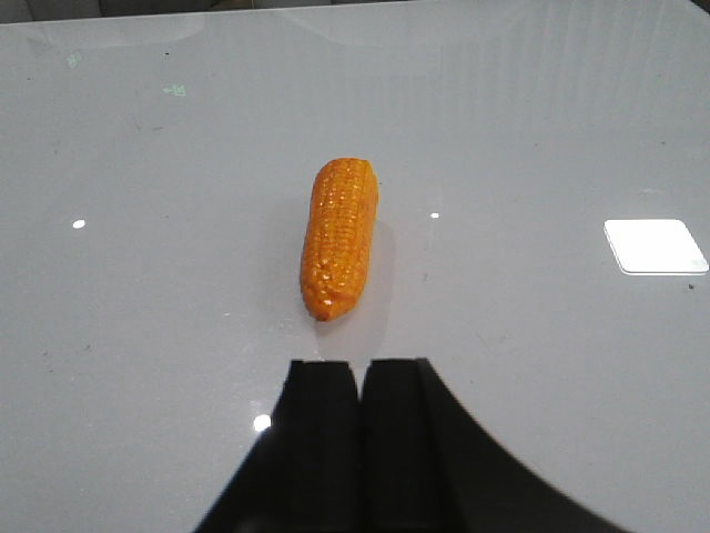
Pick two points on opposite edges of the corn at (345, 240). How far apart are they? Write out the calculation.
Real size ≈ 3.7 cm
Opposite edges: (307, 235), (369, 244)
Size in pixels = sqrt((369 - 307)^2 + (244 - 235)^2) = 63 px
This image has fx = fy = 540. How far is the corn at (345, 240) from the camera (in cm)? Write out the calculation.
Depth = focal length * real size / size in pixels = 540 * 3.7 / 63 = 31.7 cm
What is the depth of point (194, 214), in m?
0.408
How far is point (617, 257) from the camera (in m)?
0.338
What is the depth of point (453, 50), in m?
0.633
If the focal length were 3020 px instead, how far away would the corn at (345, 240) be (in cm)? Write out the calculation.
Depth = focal length * real size / size in pixels = 3020 * 3.7 / 63 = 177.4 cm
